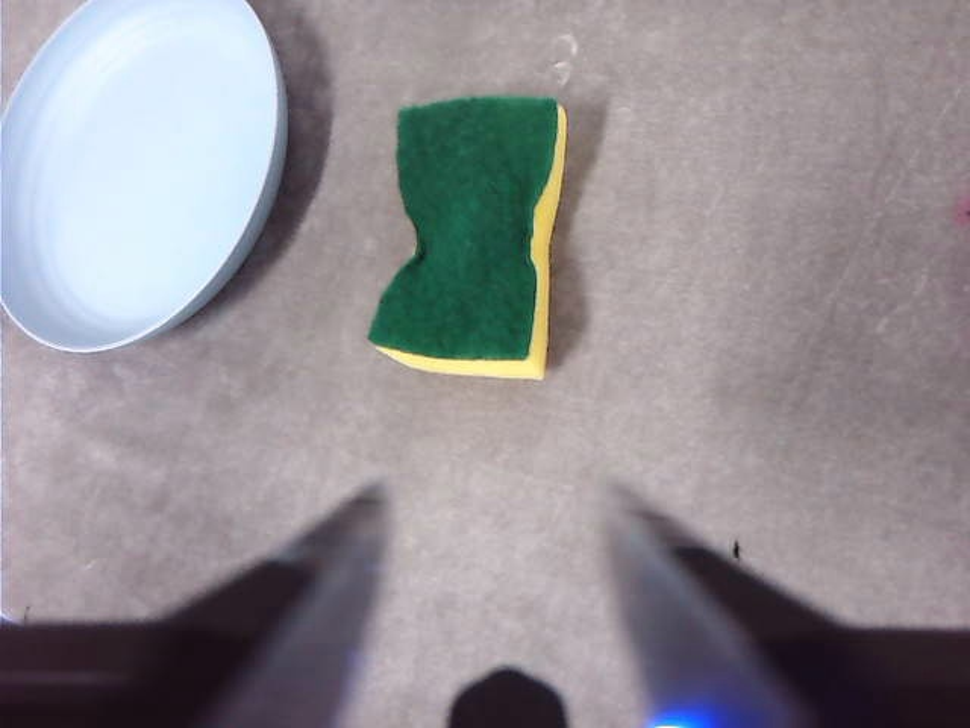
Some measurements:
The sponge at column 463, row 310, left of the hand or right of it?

Left

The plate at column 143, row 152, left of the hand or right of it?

Left

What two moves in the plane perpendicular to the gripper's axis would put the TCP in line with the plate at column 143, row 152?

0.186 m to the left and 0.044 m up

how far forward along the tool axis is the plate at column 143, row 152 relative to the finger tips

0.264 m

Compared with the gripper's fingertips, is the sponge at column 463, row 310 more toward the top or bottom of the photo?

Top

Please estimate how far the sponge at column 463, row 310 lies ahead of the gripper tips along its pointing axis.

0.120 m

